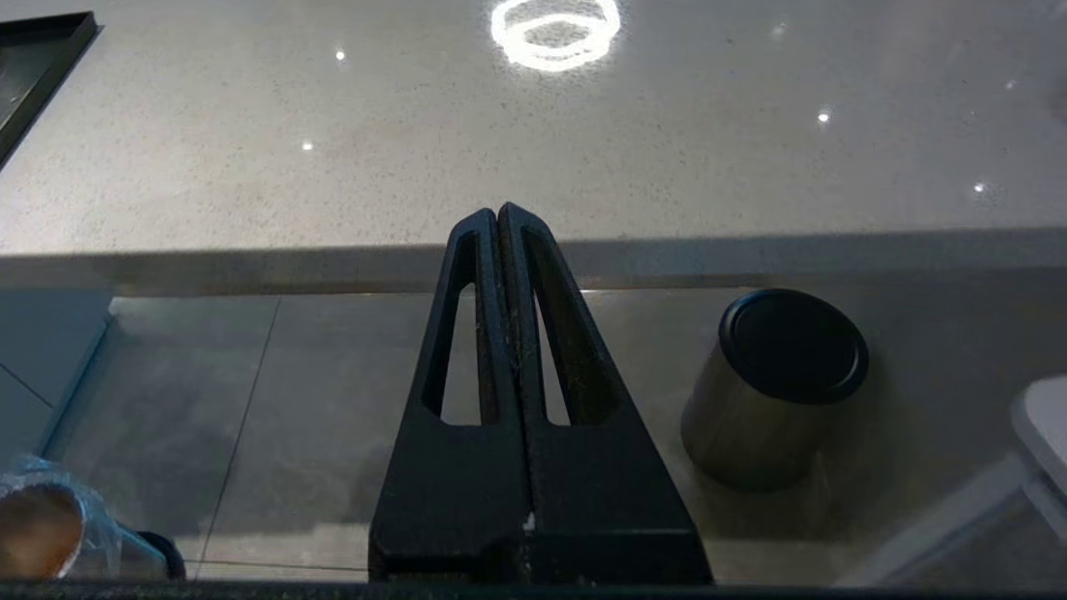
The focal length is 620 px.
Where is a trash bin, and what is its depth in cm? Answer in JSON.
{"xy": [788, 360], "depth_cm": 89.6}
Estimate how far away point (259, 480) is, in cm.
116.2
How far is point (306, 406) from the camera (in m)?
1.251
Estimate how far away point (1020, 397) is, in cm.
40.0
